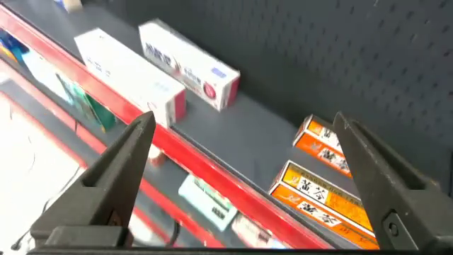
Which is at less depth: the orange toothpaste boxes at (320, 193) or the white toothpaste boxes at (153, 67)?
the orange toothpaste boxes
